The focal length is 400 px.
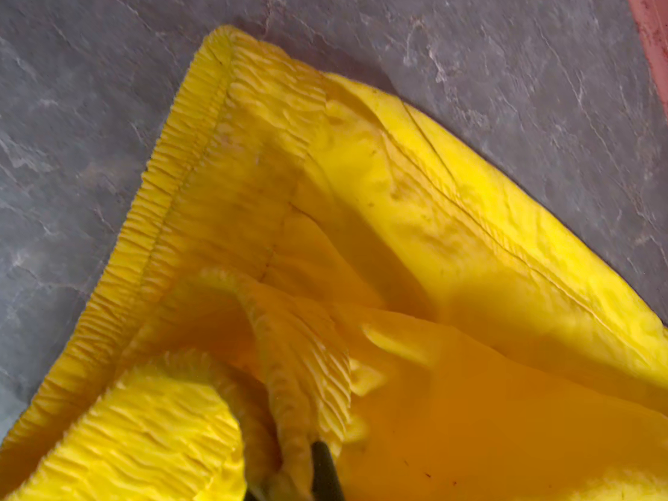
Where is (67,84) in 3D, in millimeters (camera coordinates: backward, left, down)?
(-149, 107, -62)

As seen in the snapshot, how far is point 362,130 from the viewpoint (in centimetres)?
19.4

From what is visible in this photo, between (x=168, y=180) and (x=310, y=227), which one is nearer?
(x=168, y=180)

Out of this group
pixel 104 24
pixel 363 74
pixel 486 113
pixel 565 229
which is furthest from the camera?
pixel 565 229

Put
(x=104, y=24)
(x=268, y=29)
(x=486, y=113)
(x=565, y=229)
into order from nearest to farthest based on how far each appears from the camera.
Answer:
(x=104, y=24), (x=268, y=29), (x=486, y=113), (x=565, y=229)

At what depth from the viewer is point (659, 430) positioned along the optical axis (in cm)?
29.8

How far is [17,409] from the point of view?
149mm

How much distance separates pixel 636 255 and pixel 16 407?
0.445 metres

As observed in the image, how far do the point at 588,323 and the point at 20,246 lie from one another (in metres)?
0.356

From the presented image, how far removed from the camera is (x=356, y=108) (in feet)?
0.634

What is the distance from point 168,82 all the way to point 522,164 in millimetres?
235

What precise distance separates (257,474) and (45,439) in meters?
0.107

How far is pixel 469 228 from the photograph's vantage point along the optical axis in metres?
0.245

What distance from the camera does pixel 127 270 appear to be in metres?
0.156

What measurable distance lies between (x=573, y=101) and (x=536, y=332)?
162mm

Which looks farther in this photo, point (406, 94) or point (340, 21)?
point (406, 94)

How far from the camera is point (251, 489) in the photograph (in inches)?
3.04

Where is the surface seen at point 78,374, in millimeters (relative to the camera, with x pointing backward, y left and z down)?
(-146, 97, 44)

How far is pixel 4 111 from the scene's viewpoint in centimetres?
13.9

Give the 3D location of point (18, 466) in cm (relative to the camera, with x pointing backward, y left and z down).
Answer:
(-13.2, 11.0, 7.0)

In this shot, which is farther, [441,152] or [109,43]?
[441,152]

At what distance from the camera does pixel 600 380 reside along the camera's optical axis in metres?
0.335

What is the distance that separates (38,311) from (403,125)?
187mm
